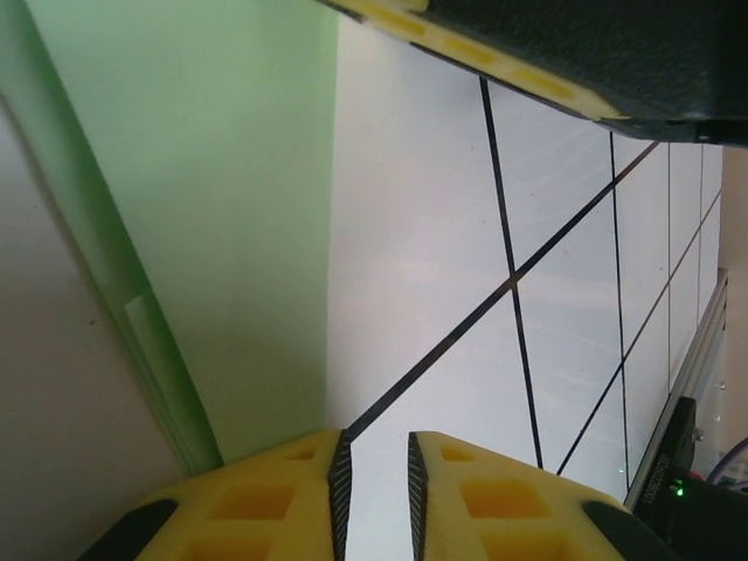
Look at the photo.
Pointing the fingers straight at the paper at 199,199 calls for a shift of 0.03m left and 0.05m up.
